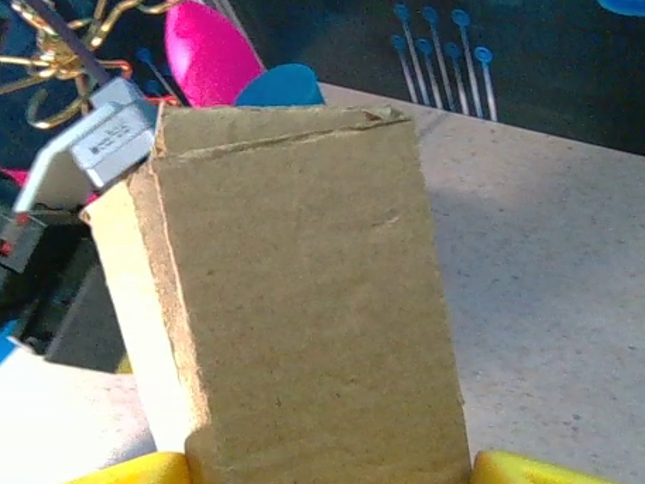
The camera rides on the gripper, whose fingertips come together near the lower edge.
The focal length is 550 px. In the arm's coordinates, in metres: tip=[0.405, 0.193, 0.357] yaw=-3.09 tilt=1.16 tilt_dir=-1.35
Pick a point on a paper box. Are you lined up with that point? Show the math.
Paper box: at (305, 381)
Going straight down, the gripper lands at: (329, 480)
Offset right in the image ≈ 0.003 m
Offset up in the image ≈ 0.008 m
Image right, in the arm's axes = (cos(yaw), sin(yaw)) = (cos(-3.09), sin(-3.09)) = (-0.999, -0.052)
Image up, in the arm's axes = (-sin(yaw), cos(yaw)) = (0.052, -0.999)
Move = offset right · image right + offset up · image up = 0.003 · (-0.999, -0.052) + 0.008 · (0.052, -0.999) = (-0.003, -0.008) m
Target = tip + move = (0.405, 0.193) + (-0.003, -0.008) = (0.402, 0.185) m
Length of the move = √((-0.003)² + (-0.008)²) = 0.009 m
Lined up (within 0.02 m)? 0.009 < 0.02, so yes
